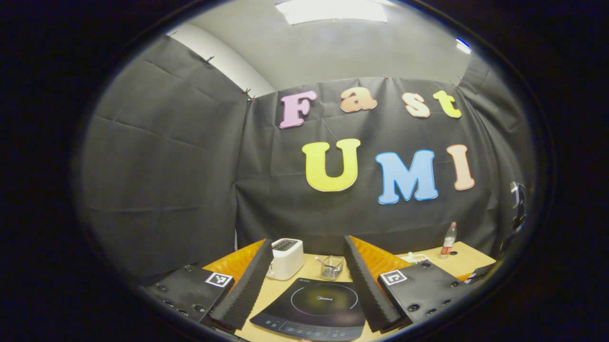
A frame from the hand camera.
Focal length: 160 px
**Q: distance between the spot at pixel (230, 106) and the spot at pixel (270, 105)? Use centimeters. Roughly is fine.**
35 centimeters

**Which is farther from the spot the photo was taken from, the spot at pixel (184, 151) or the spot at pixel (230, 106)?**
the spot at pixel (230, 106)

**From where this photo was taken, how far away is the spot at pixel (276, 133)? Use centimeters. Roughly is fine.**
107 centimeters

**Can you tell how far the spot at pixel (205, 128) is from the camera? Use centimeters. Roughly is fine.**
80 centimeters

